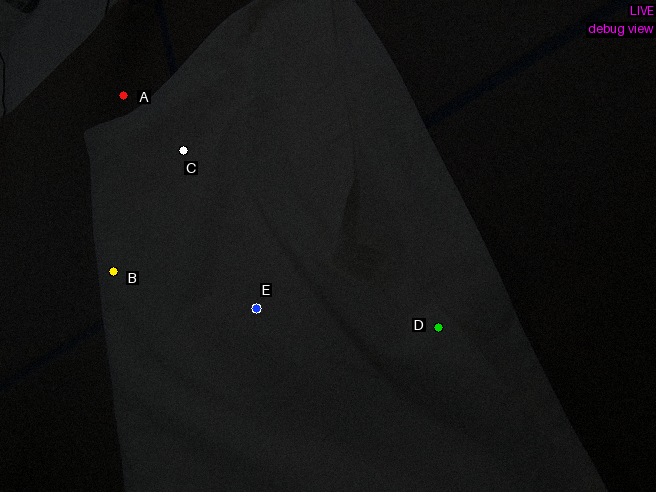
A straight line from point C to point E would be 19.6 cm long.
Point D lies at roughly 27.8 cm from the camera.
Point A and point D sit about 46.2 cm from each other.
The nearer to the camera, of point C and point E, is point E.
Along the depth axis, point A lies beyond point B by 8.6 cm.
